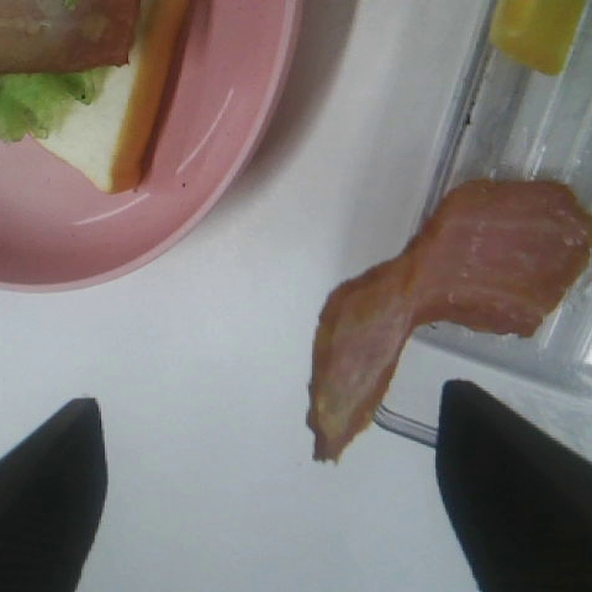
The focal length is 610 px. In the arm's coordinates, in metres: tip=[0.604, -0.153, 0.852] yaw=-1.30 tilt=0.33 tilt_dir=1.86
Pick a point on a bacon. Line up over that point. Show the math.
Bacon: pixel (493, 262)
Going straight down, the gripper lands at: (350, 260)
Gap right in the picture: about 0.045 m
Gap up in the picture: about 0.009 m
Picture right, in the arm's axes = (cos(yaw), sin(yaw)) = (cos(-1.30), sin(-1.30)) = (0.267, -0.964)
Picture up, in the arm's axes = (-sin(yaw), cos(yaw)) = (0.964, 0.267)
Move = gap right * picture right + gap up * picture up = 0.045 * (0.267, -0.964) + 0.009 * (0.964, 0.267) = (0.021, -0.041) m
Target = tip + move = (0.604, -0.153) + (0.021, -0.041) = (0.625, -0.194) m
Distance to move = sqrt(0.021^2 + (-0.041)^2) = 0.046 m
Lined up already (within 0.02 m)? 0.046 >= 0.02, so no
